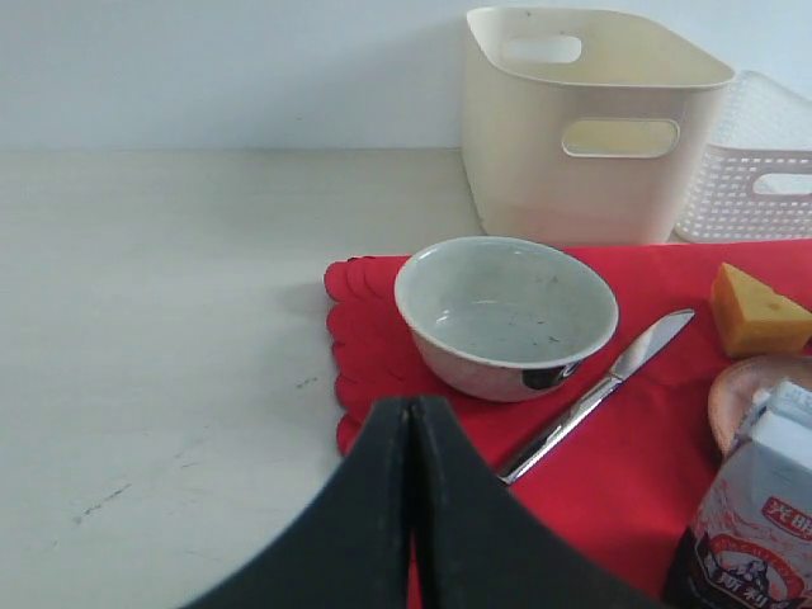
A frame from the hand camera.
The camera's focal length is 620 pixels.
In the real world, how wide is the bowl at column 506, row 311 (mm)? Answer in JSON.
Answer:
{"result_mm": 112}
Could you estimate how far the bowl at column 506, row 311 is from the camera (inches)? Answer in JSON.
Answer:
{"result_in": 15.9}
